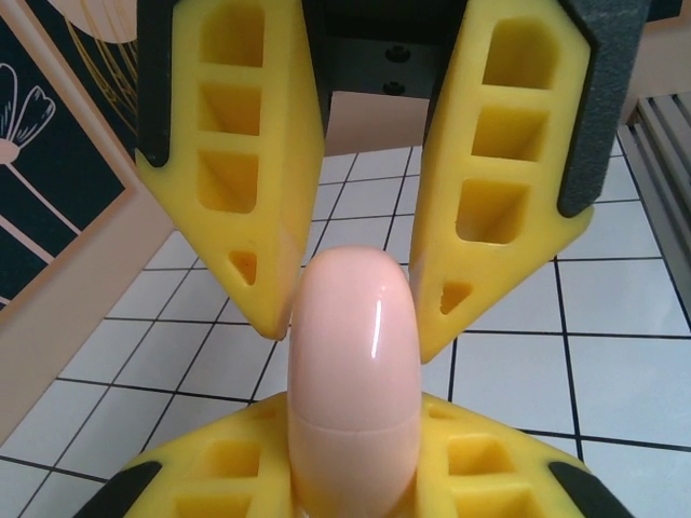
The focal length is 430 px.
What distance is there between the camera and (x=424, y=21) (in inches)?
4.06

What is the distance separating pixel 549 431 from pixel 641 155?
43.6 centimetres

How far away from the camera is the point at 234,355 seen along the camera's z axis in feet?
1.62

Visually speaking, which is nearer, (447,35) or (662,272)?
(447,35)

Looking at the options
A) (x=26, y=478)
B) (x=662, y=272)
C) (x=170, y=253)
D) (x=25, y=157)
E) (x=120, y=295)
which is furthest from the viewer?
(x=170, y=253)

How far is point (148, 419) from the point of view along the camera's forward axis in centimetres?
46.0

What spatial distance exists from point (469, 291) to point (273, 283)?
0.109ft

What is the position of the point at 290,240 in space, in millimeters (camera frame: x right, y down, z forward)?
(-10, -4, 82)

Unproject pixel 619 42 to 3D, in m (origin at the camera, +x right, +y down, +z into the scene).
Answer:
(0.042, -0.033, 0.064)

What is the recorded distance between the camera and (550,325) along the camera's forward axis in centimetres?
41.0

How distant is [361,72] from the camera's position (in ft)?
0.39

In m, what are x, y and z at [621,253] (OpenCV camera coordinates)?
(0.295, -0.009, 0.450)

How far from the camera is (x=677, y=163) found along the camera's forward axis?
53.1cm

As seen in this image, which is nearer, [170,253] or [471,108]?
[471,108]

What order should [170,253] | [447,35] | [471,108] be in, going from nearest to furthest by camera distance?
1. [471,108]
2. [447,35]
3. [170,253]

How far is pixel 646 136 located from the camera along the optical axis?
599 millimetres

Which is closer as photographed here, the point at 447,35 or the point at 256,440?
the point at 256,440

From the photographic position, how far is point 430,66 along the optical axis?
0.11m

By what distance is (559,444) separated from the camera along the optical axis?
331 millimetres

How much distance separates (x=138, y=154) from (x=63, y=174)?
0.61 metres

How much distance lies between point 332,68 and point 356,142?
0.73m

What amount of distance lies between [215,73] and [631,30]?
64 mm

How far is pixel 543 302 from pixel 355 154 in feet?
1.49
